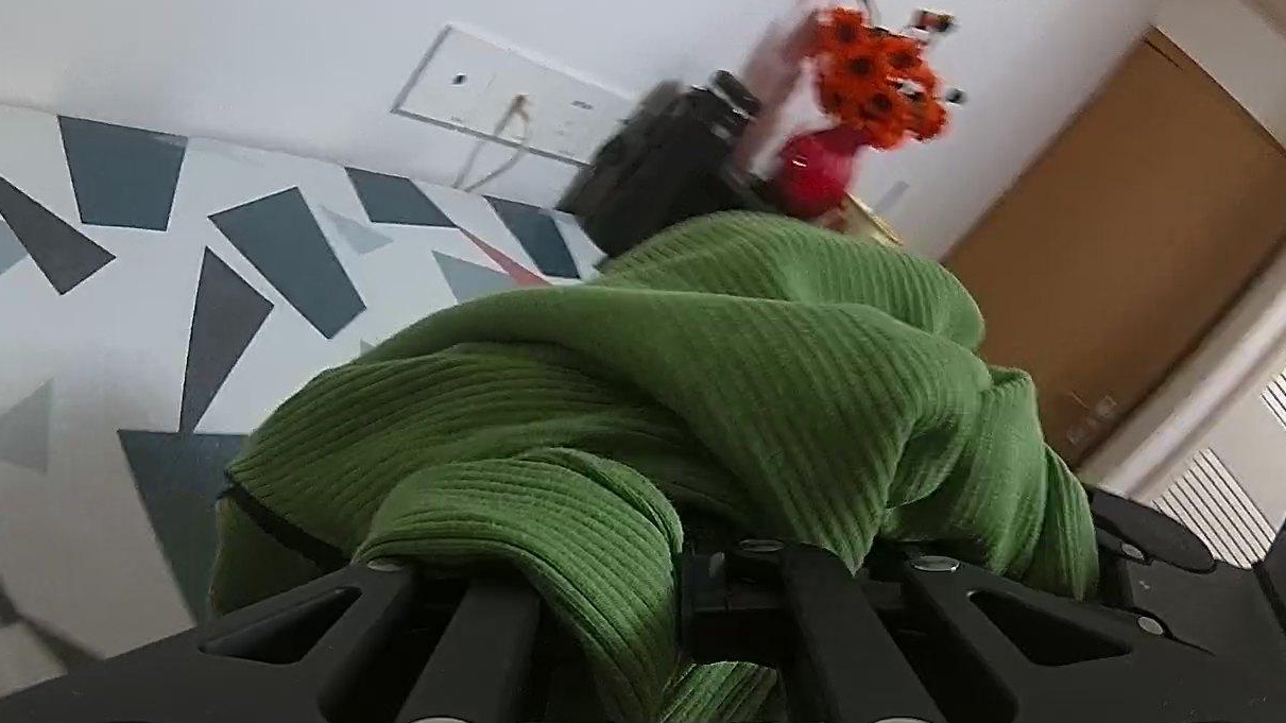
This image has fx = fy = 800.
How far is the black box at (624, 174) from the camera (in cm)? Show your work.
True size ≈ 21.5 cm
Edges: (560, 196), (744, 135)
Apparent size = sqrt((744 - 560)^2 + (196 - 135)^2) = 194 px
Distance = focal length * true size / apparent size = 800 * 21.5 / 194 = 88.7 cm
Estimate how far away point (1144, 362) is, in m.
2.074
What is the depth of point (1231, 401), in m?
1.563
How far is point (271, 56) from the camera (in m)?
0.504
